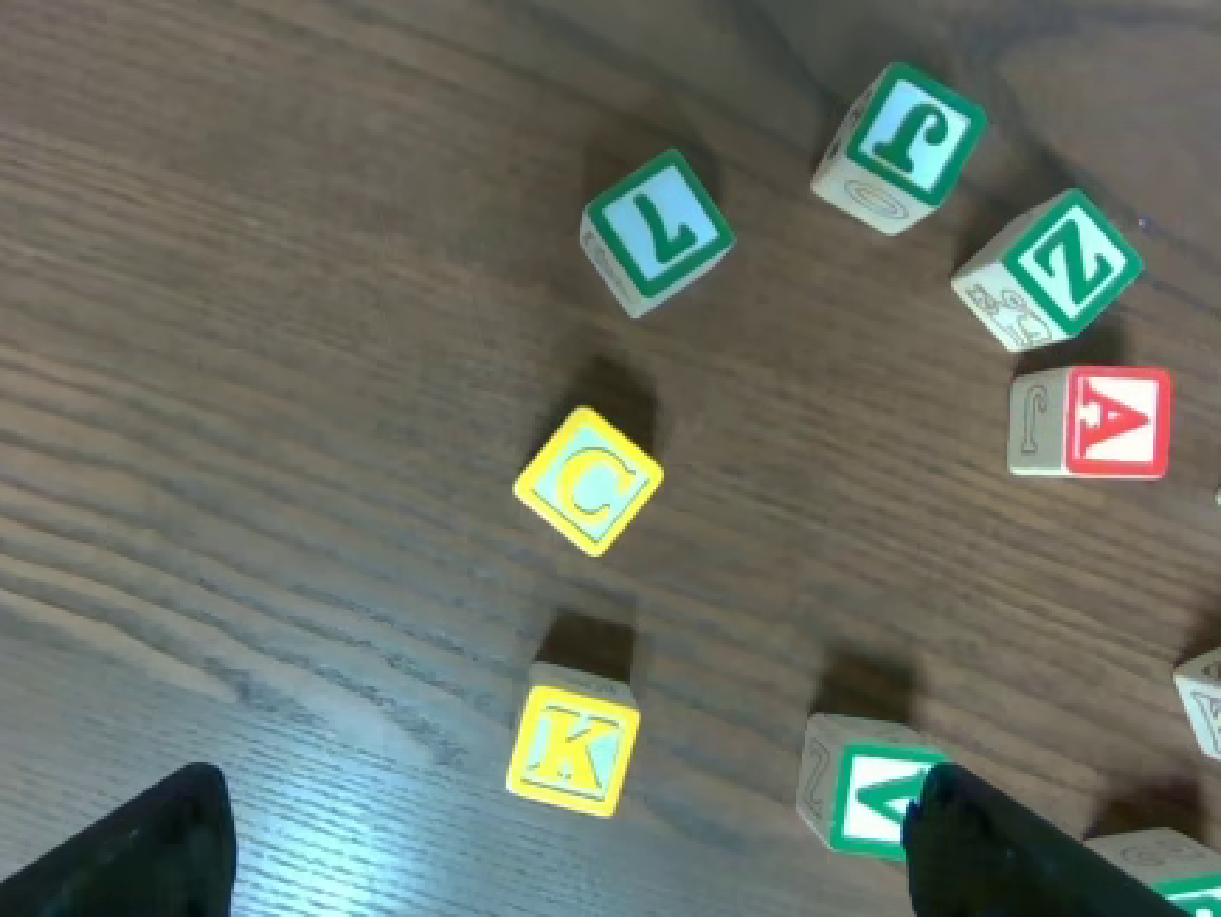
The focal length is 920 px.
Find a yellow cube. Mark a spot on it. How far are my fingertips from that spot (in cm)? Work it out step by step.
Where the fingertips would meet: pixel (556, 819), depth ≈ 9.5 cm
Yellow cube: pixel (592, 479), depth ≈ 24.1 cm
Ahead = object depth − fingertip depth = 24.1 − 9.5 = 14.6 cm
Right of the fingertips ≈ 0.8 cm
Down from the fingertips ≈ -3.8 cm
Straight-line distance = √(ahead² + right² + down²) = √(14.6² + 0.8² + (-3.8)²) = 15.1 cm
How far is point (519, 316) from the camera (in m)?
0.27
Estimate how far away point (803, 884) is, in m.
0.28
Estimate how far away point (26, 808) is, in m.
0.27
